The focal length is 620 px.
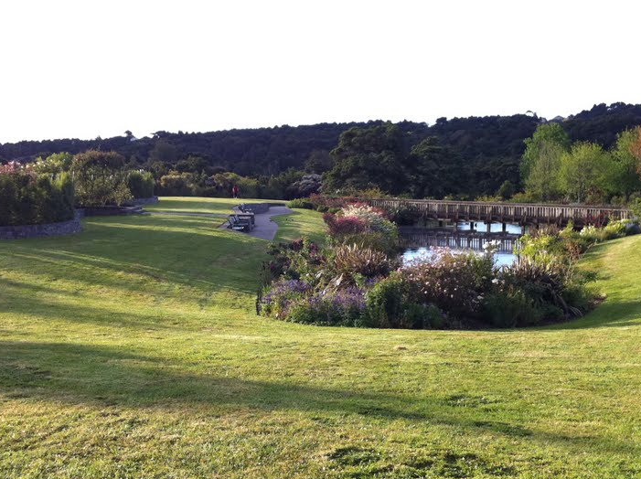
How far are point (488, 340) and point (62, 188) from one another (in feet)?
58.8

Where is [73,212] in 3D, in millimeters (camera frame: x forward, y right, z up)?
(23096, -9234, 1011)

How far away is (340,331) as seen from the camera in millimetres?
10328

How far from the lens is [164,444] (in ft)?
14.3

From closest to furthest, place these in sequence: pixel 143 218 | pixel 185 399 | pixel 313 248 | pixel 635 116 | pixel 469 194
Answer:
pixel 185 399
pixel 313 248
pixel 143 218
pixel 469 194
pixel 635 116

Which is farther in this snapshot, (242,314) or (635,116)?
(635,116)

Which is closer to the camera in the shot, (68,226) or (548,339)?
(548,339)

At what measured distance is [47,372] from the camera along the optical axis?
20.3 feet

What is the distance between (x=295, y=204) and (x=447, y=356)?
127 feet

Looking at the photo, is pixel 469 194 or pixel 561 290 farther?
pixel 469 194

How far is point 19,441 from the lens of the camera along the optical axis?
4307mm

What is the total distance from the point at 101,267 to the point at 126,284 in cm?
179

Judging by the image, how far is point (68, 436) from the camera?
4.43 m

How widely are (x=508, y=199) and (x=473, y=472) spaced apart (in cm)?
4753

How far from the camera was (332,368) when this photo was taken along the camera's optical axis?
6751mm

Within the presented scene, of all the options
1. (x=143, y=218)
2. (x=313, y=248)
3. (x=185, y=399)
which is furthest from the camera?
(x=143, y=218)

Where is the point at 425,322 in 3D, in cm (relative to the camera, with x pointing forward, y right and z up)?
(1155, 194, -153)

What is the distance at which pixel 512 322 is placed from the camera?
478 inches

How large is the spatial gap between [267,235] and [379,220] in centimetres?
590

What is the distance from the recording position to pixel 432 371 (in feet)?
21.9

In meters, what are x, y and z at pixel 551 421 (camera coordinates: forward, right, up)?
(4.93, 1.82, -1.43)

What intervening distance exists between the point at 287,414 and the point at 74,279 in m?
11.0

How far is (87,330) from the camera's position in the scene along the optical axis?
29.9 ft
